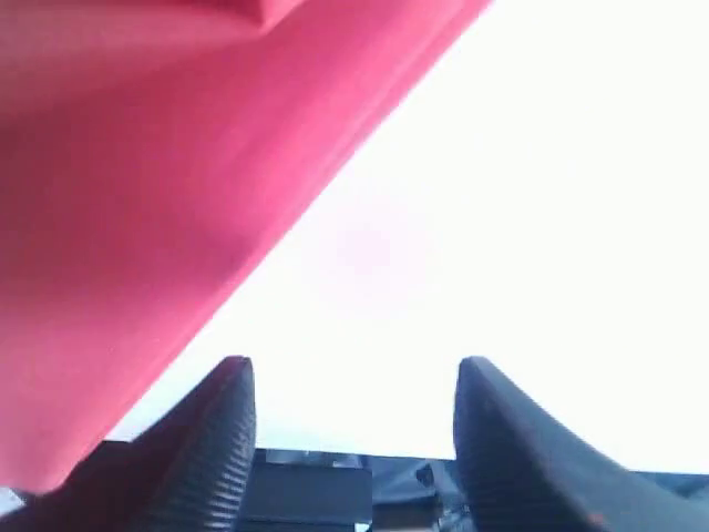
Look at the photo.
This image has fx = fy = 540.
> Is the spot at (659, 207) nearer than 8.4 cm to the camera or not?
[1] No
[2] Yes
[1]
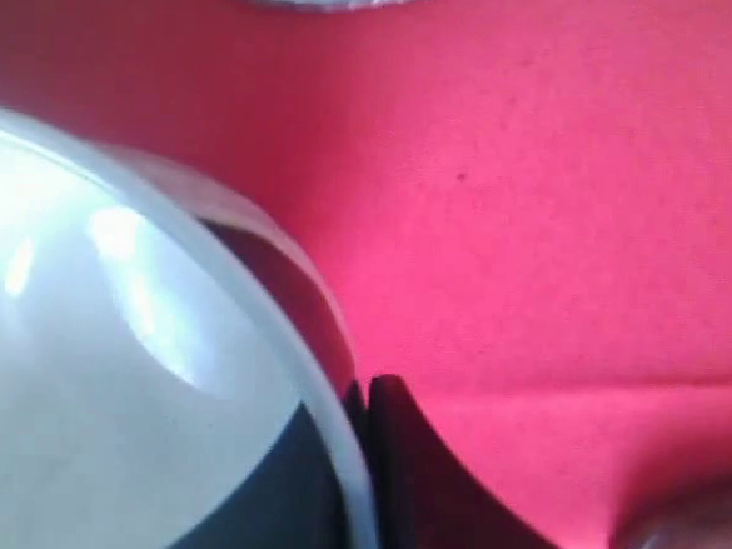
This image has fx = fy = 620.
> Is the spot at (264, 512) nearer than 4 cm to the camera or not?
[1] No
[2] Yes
[1]
